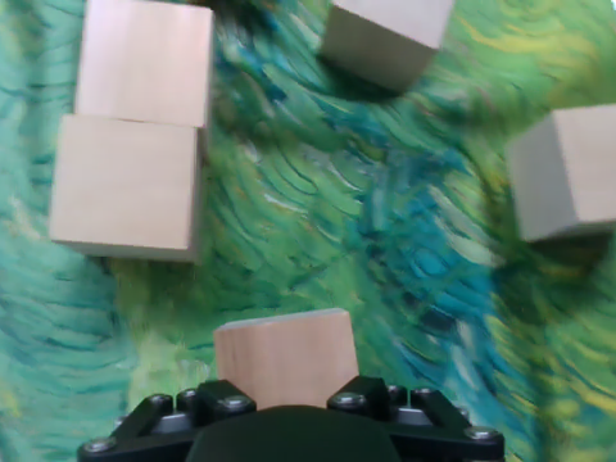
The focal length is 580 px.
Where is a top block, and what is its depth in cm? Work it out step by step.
Position in the image: (145, 69)
Edges: (81, 54), (210, 68)
Apparent size = sqrt((210 - 81)**2 + (68 - 54)**2) = 130 px
True size ~ 6.6 cm
Depth = focal length * true size / apparent size = 580 * 6.6 / 130 = 29.4 cm
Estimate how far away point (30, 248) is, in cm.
33.4
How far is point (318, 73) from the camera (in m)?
0.35
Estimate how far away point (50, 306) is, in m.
0.33
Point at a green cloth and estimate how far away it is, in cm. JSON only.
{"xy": [358, 217], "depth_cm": 33.0}
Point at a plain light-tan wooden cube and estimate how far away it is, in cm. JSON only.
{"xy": [593, 172], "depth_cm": 27.8}
